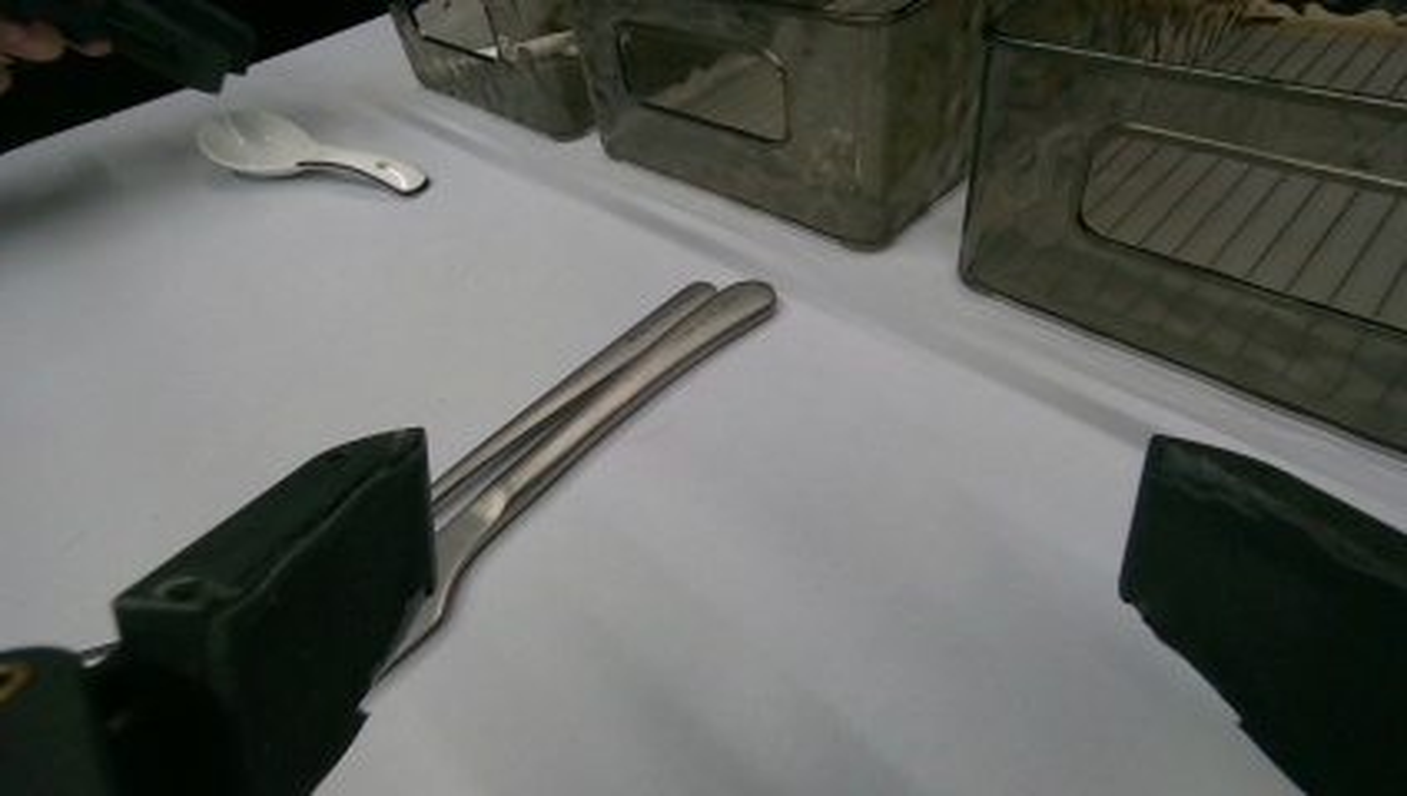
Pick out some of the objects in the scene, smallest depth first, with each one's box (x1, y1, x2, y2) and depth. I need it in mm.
- transparent gray plastic bin: [577, 0, 986, 249]; 220 mm
- transparent gray plastic bin: [962, 0, 1407, 451]; 244 mm
- transparent gray plastic bin: [388, 0, 594, 139]; 324 mm
- white spoon: [199, 113, 428, 196]; 379 mm

